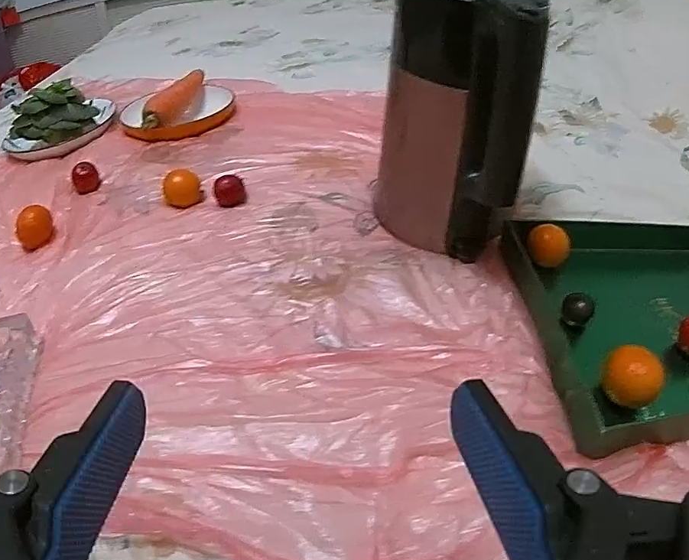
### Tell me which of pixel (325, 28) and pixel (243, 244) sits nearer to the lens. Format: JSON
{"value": "pixel (243, 244)"}

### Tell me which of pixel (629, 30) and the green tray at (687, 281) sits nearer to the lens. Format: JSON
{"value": "green tray at (687, 281)"}

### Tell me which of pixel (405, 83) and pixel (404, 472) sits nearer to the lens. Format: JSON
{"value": "pixel (404, 472)"}

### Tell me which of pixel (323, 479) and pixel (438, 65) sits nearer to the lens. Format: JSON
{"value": "pixel (323, 479)"}

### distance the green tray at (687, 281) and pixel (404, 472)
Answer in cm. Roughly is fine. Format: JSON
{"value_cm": 35}

